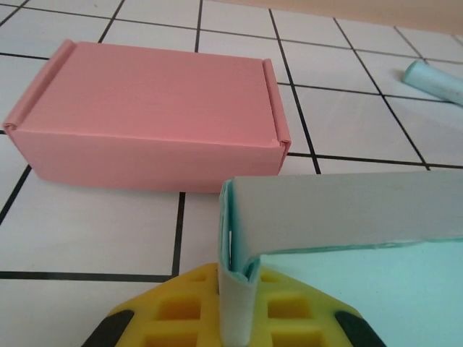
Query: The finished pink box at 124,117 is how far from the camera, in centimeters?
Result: 16.3 cm
